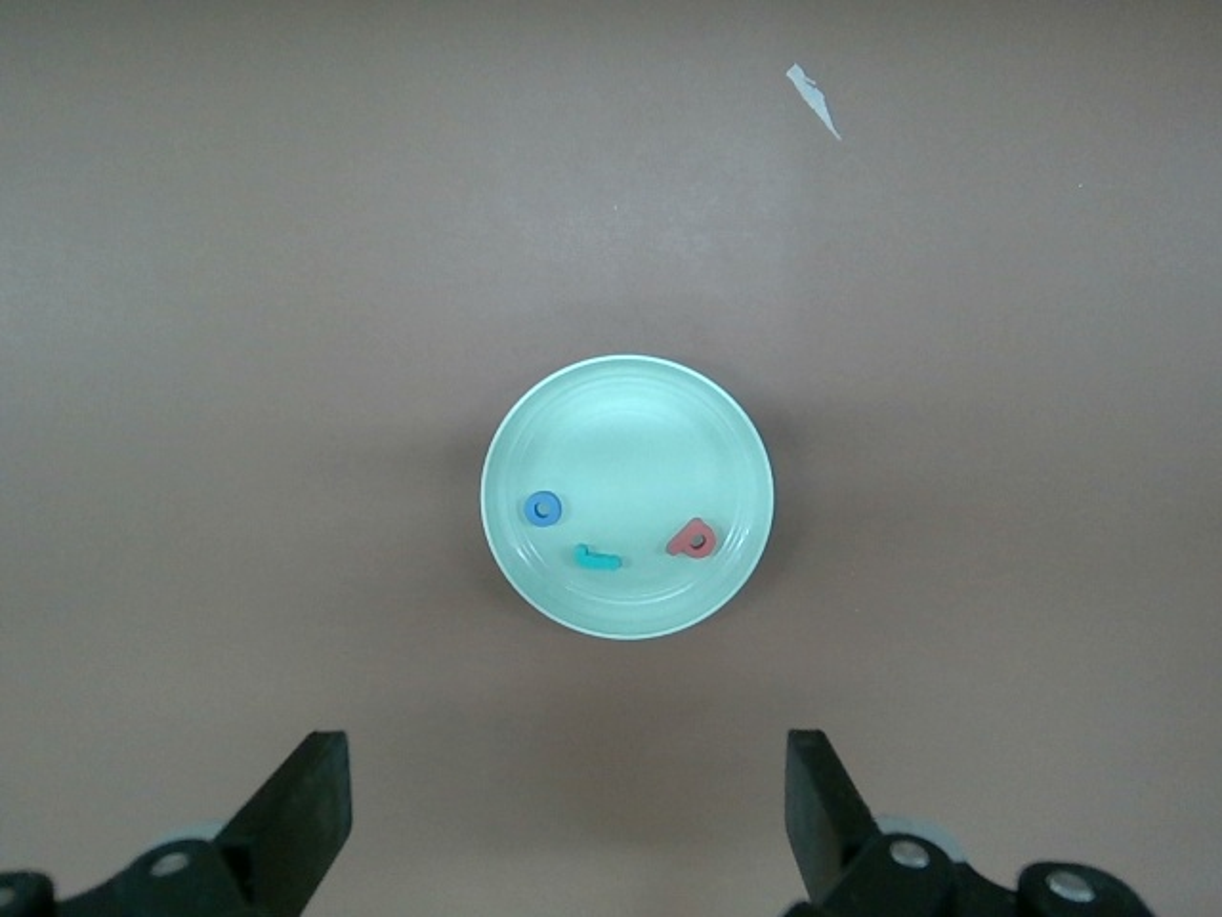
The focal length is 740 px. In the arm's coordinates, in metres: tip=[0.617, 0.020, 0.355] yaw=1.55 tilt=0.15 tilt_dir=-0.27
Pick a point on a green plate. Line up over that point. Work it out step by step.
Green plate: pixel (642, 449)
Going straight down, the gripper lands at: (620, 438)
Error right in the picture ≈ 0.015 m
Error up in the picture ≈ -0.009 m
Picture right, in the arm's axes = (cos(yaw), sin(yaw)) = (cos(1.55), sin(1.55)) = (0.021, 1.000)
Picture up, in the arm's axes = (-sin(yaw), cos(yaw)) = (-1.000, 0.021)
Move = error right × picture right + error up × picture up = 0.015 × (0.021, 1.000) + (-0.009) × (-1.000, 0.021) = (0.009, 0.015) m
New position = tip + move = (0.617, 0.020) + (0.009, 0.015) = (0.626, 0.035) m
Distance to move = √(0.009² + 0.015²) = 0.017 m
Lined up before the move (within 0.02 m)? 0.017 < 0.02, so yes
